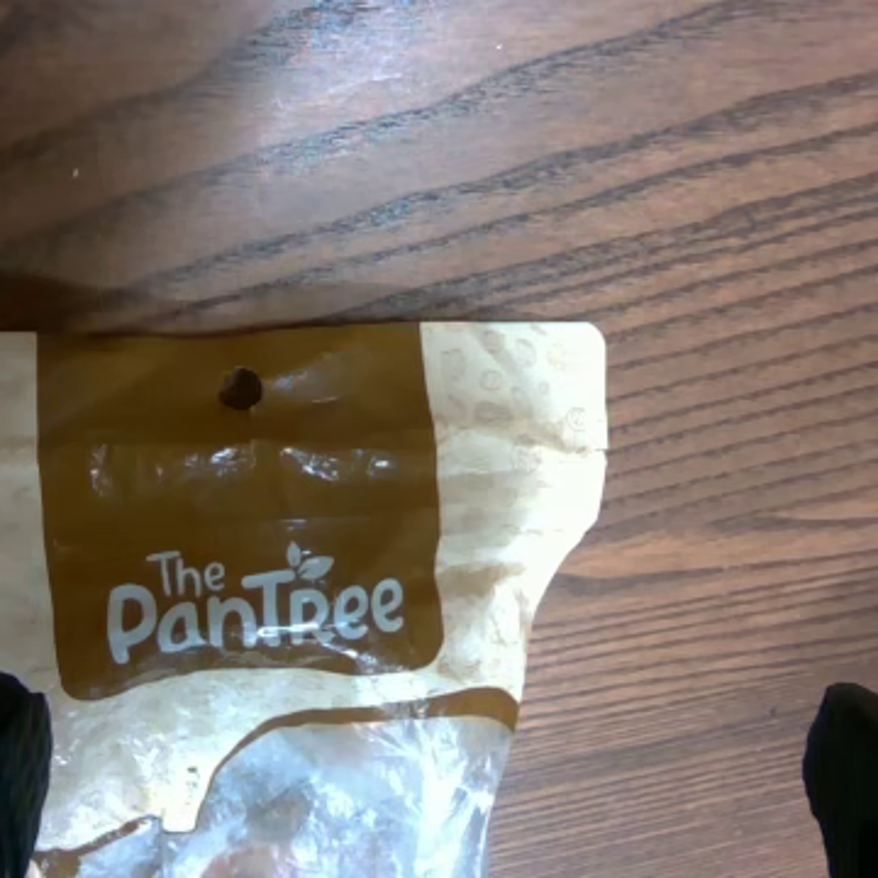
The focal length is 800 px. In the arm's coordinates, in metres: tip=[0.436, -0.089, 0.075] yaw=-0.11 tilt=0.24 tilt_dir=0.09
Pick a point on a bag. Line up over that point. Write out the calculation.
Bag: pixel (242, 549)
Where the gripper would land: (340, 511)
Offset right in the picture ≈ -0.018 m
Offset up in the picture ≈ -0.005 m
Picture right, in the arm's axes = (cos(yaw), sin(yaw)) = (cos(-0.11), sin(-0.11)) = (0.994, -0.110)
Picture up, in the arm's axes = (-sin(yaw), cos(yaw)) = (0.110, 0.994)
Move = offset right × picture right + offset up × picture up = -0.018 × (0.994, -0.110) + (-0.005) × (0.110, 0.994) = (-0.018, -0.003) m
Target = tip + move = (0.436, -0.089) + (-0.018, -0.003) = (0.418, -0.092) m
Distance to move = √((-0.018)² + (-0.003)²) = 0.018 m
Lined up to begin with (within 0.02 m)? 0.018 < 0.02, so yes
